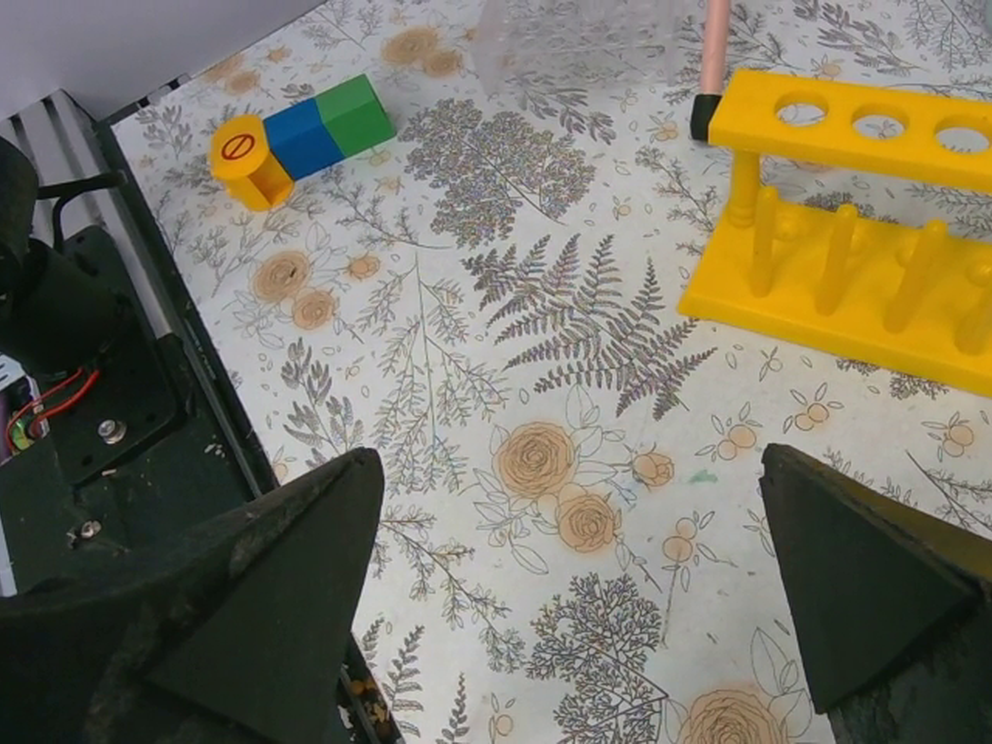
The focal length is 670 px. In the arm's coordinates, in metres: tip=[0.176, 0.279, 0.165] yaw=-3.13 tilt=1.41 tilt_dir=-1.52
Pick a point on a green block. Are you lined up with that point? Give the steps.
Green block: pixel (355, 117)
Where the gripper would land if lowered straight down: (647, 609)
Offset right in the picture ~ -0.171 m
Offset up in the picture ~ 0.311 m
Picture right, in the arm's axes = (cos(yaw), sin(yaw)) = (cos(-3.13), sin(-3.13)) = (-1.000, -0.012)
Picture up, in the arm's axes = (-sin(yaw), cos(yaw)) = (0.012, -1.000)
Move = offset right * picture right + offset up * picture up = -0.171 * (-1.000, -0.012) + 0.311 * (0.012, -1.000) = (0.175, -0.309) m
Goal = tip + move = (0.176, 0.279) + (0.175, -0.309) = (0.351, -0.030) m
Length of the move = sqrt(0.175**2 + (-0.309)**2) = 0.355 m
Lined up (within 0.02 m)? 0.355 >= 0.02, so no
